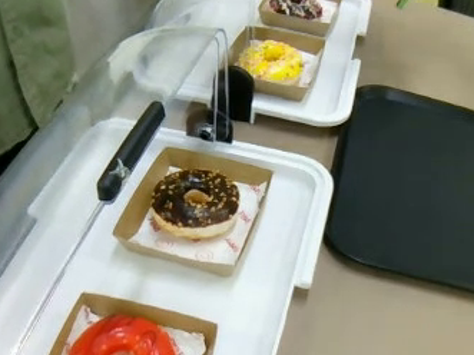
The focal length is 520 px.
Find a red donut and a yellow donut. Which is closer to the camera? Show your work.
Red donut: pixel (119, 337), depth: about 42.1 cm
Yellow donut: pixel (271, 60), depth: about 72.4 cm
Depths: 42.1 < 72.4
Closer to the camera: red donut
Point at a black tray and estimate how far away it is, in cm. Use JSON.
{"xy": [430, 206], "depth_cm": 60.0}
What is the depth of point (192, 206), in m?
0.536
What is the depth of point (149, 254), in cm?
50.3
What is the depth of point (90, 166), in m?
0.346
